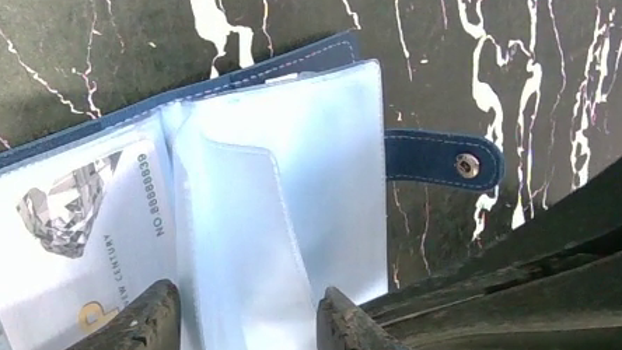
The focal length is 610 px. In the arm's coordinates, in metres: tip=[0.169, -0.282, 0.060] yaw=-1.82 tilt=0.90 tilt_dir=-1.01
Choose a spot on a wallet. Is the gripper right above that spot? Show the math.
Wallet: at (210, 189)
Where the gripper would land: (198, 273)
Error right in the image ≈ 0.007 m
Error up in the image ≈ 0.021 m
Image right, in the arm's axes = (cos(yaw), sin(yaw)) = (cos(-1.82), sin(-1.82)) = (-0.247, -0.969)
Image up, in the arm's axes = (-sin(yaw), cos(yaw)) = (0.969, -0.247)
Move = error right × image right + error up × image up = 0.007 × (-0.247, -0.969) + 0.021 × (0.969, -0.247) = (0.019, -0.012) m
New position = tip + move = (0.169, -0.282) + (0.019, -0.012) = (0.188, -0.294) m
Distance to move = √(0.019² + (-0.012)²) = 0.022 m
Lined up (within 0.02 m)? 0.022 ≥ 0.02, so no
